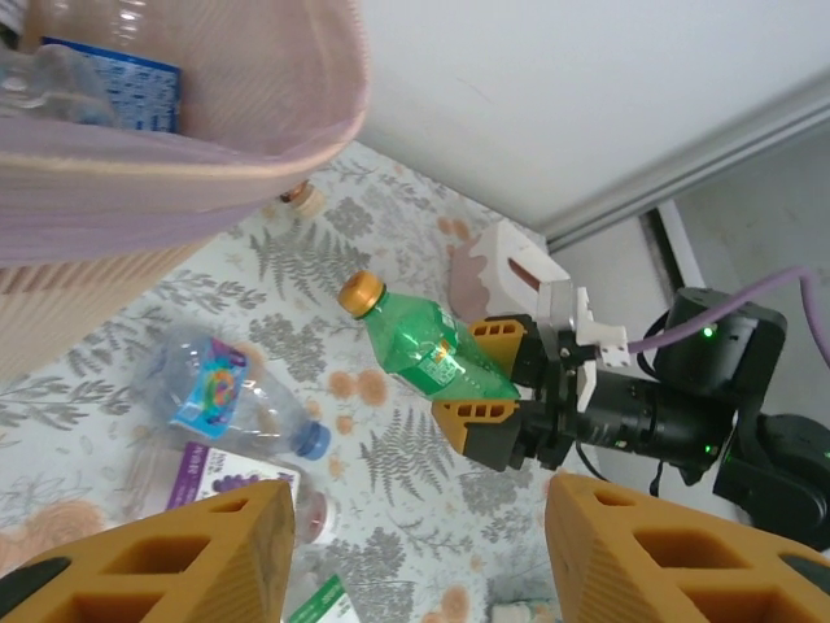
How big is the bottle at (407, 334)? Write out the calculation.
Actual span ~ 13.0 cm
Edge pixels: (346, 283), (483, 398)
Span in pixels = sqrt((483 - 346)**2 + (398 - 283)**2) = 179 px
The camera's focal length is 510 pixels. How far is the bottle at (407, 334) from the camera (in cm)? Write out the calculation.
Depth = focal length * actual span / span in pixels = 510 * 13.0 / 179 = 37.0 cm
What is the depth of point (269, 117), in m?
0.216
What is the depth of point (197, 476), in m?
0.345
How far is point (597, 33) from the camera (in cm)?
62.4
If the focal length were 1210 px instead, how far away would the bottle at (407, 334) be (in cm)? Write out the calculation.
Depth = focal length * actual span / span in pixels = 1210 * 13.0 / 179 = 87.9 cm
